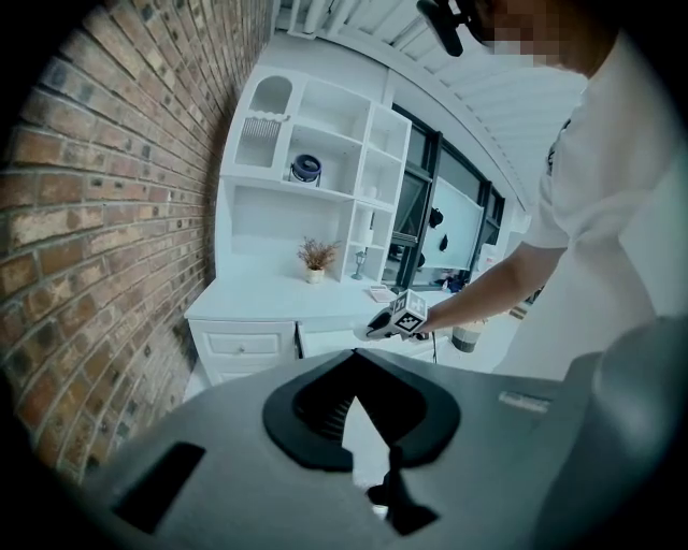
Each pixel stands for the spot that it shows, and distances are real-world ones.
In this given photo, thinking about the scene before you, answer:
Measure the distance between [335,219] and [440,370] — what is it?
1.152 meters

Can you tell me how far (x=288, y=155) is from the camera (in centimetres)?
83.7

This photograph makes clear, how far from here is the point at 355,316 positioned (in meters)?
0.693

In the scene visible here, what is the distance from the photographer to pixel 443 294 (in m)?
2.385

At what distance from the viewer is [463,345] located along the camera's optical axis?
1576 mm

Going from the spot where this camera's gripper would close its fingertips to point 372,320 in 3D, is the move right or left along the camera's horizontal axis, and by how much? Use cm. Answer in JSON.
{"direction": "right", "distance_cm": 7.5}

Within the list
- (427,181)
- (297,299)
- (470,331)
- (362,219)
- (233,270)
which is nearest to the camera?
(297,299)

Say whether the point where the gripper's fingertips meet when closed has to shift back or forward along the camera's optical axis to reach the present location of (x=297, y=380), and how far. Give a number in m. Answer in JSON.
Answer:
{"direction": "back", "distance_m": 0.043}

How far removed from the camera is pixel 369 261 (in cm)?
118.8

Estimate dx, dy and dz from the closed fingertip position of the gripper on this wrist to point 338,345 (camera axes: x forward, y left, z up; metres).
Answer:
(0.534, 0.045, -0.251)

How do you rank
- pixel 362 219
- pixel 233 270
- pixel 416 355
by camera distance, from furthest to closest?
1. pixel 362 219
2. pixel 233 270
3. pixel 416 355

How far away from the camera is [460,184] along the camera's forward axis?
2.080 m

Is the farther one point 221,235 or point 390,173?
point 390,173

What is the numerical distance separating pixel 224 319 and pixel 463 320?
2.320ft

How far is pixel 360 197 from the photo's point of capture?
879 millimetres

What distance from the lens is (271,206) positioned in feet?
3.097

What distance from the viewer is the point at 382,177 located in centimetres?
107.2

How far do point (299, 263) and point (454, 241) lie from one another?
7.913 ft

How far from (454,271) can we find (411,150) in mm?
2190

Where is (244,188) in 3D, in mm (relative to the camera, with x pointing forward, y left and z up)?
(838, 632, 522)

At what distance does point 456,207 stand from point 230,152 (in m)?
2.743

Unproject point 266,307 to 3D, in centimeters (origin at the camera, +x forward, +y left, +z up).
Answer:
(58.8, 31.6, -13.7)

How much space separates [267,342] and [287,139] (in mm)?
916

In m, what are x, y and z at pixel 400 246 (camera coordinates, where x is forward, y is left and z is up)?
(2.047, -0.699, 0.345)

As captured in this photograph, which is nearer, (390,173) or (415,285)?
(390,173)

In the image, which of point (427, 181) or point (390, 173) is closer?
point (390, 173)

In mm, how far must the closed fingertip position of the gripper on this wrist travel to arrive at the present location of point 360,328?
423
